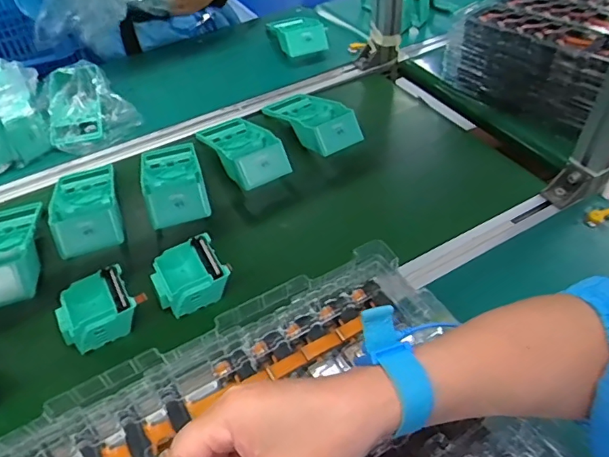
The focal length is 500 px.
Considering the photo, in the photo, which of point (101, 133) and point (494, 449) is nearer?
point (494, 449)

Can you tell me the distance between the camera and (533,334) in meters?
0.313

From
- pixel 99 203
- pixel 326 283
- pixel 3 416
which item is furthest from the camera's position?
pixel 99 203

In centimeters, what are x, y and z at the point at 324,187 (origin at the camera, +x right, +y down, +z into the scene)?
(2.9, -6.0, 73.2)

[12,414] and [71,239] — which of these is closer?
[12,414]

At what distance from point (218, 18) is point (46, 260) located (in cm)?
75.2

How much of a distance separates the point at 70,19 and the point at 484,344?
3.171 ft

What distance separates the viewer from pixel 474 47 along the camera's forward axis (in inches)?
36.16

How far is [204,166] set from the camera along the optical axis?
80.9 centimetres

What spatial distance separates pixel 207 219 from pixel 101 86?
367 mm

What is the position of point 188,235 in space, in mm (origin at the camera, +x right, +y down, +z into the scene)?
(-160, 9, 691)

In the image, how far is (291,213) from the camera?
0.698 m

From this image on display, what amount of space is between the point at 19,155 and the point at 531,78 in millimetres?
854

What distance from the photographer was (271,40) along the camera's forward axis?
1121 mm

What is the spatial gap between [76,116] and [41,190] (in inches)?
5.65

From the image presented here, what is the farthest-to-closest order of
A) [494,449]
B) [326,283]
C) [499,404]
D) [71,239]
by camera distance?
[71,239], [326,283], [494,449], [499,404]

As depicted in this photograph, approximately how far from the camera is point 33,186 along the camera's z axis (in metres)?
0.779

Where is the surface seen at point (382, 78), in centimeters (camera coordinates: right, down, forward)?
(15.9, -30.7, 103.1)

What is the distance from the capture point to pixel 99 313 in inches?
21.54

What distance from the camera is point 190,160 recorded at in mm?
771

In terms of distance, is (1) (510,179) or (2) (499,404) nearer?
(2) (499,404)

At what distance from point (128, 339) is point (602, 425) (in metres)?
0.460

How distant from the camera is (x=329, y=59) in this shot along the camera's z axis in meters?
1.044
